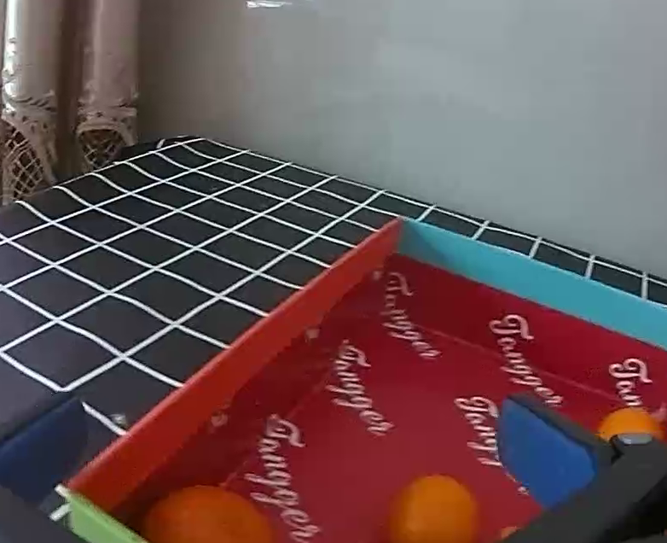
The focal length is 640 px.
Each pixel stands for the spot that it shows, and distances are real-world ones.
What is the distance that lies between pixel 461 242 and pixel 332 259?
11.1 cm

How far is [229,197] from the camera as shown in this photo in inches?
18.67

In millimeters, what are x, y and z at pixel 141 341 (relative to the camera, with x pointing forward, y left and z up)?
(293, 91, -34)

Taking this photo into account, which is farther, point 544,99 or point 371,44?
point 371,44

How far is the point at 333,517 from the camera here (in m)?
0.217

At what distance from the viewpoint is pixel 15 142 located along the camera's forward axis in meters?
0.535

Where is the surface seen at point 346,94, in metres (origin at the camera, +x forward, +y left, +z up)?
(0.562, -0.013, 0.160)

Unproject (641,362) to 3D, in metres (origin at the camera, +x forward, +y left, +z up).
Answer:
(0.293, -0.156, -0.047)

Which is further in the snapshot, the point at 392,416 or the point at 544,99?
the point at 544,99

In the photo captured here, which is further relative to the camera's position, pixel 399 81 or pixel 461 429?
pixel 399 81

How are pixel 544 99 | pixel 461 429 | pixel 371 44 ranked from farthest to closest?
pixel 371 44 → pixel 544 99 → pixel 461 429

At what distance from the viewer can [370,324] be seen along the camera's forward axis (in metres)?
0.330

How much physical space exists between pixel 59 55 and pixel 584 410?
1.724 feet

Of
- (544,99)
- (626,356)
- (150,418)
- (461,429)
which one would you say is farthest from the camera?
(544,99)

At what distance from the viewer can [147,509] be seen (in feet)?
0.560

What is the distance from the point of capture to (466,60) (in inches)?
19.97

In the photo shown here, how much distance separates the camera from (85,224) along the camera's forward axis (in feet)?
1.304

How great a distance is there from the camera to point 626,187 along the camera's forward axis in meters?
0.482

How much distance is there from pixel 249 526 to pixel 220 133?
0.519 meters

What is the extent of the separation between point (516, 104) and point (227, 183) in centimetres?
24.7

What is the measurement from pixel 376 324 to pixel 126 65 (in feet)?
1.305

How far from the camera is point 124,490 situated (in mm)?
158

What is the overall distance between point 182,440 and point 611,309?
0.707ft
